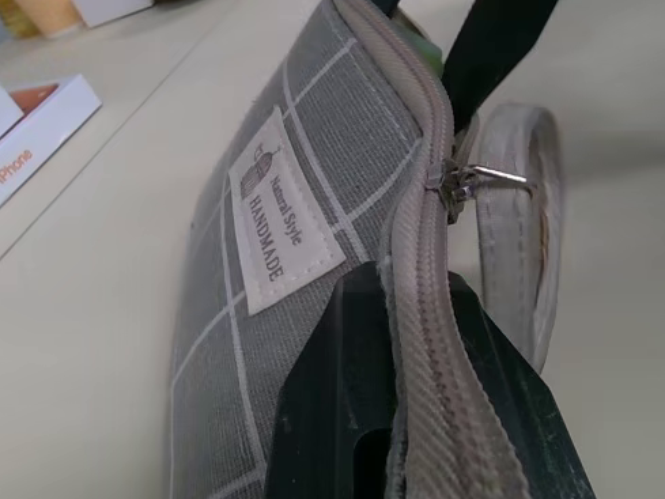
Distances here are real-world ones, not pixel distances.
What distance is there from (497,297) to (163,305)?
0.137m

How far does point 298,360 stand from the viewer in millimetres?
73

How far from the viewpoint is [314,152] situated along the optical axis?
5.05 inches

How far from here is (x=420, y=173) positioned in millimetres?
91

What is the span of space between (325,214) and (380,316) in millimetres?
48

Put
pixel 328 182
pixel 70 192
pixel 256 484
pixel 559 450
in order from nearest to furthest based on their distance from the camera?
pixel 559 450 → pixel 256 484 → pixel 328 182 → pixel 70 192

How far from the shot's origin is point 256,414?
0.104 meters

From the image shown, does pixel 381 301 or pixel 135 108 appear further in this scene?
pixel 135 108

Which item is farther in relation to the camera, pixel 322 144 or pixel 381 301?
pixel 322 144

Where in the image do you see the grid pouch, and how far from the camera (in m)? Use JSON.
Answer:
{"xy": [316, 226], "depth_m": 0.117}

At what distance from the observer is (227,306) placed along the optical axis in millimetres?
130

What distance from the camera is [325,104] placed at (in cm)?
13.1

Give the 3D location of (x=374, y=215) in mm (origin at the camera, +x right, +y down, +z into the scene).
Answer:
(8, -7, 106)

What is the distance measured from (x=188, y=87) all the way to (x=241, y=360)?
29.1cm

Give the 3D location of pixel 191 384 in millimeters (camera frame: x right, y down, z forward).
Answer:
(-35, 33, 134)

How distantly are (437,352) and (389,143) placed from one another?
5.7 centimetres

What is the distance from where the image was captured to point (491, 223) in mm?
105

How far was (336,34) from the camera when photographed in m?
0.134
